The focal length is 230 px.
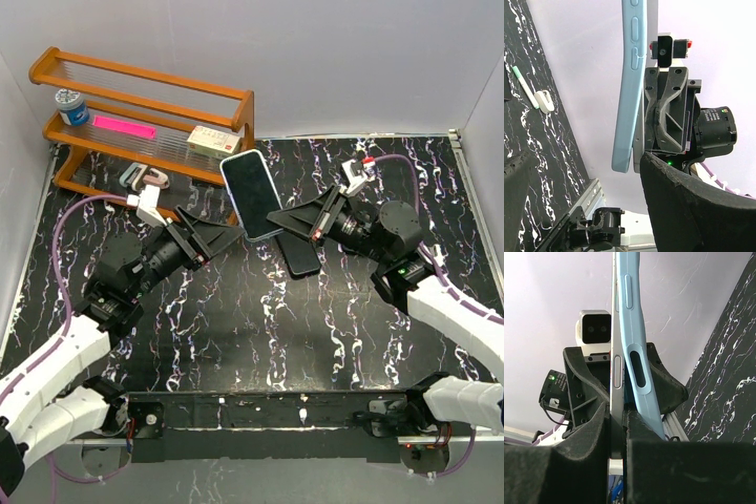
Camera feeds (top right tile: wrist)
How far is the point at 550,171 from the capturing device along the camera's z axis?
0.565 m

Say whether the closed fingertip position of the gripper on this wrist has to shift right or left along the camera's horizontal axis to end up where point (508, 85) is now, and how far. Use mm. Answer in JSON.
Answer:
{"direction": "left", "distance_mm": 251}

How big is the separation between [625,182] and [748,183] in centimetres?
38.1

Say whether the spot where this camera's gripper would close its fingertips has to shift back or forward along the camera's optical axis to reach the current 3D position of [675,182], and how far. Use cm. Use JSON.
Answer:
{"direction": "back", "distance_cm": 5.1}

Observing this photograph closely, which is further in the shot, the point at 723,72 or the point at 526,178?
the point at 723,72

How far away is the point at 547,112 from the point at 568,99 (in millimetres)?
174

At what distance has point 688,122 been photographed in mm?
265

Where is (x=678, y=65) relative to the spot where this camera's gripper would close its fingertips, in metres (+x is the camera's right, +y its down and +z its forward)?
(0.091, -0.099, 0.171)

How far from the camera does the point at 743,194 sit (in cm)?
76.4

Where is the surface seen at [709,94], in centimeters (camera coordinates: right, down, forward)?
(23.1, -9.4, 72.2)

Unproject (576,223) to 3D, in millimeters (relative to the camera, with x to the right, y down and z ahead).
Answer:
(-134, 244, 550)

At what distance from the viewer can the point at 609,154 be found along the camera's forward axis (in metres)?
0.810

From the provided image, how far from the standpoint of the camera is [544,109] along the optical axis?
0.606m

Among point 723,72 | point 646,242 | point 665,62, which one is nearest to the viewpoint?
point 665,62

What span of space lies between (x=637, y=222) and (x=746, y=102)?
1.512 feet

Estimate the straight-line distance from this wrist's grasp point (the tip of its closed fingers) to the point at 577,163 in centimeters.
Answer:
61.5

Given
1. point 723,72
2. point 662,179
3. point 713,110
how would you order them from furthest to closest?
1. point 723,72
2. point 713,110
3. point 662,179

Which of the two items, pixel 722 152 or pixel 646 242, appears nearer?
pixel 722 152

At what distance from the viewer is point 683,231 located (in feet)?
0.284

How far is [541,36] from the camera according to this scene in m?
0.747

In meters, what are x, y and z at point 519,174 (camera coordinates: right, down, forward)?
(-0.060, 0.027, 0.116)

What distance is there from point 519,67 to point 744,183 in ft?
2.448

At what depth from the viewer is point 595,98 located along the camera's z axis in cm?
78.2

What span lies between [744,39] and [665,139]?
59.1 centimetres

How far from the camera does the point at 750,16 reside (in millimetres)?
670

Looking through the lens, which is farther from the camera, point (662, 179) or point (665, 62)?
point (665, 62)

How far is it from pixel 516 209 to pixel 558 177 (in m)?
0.518
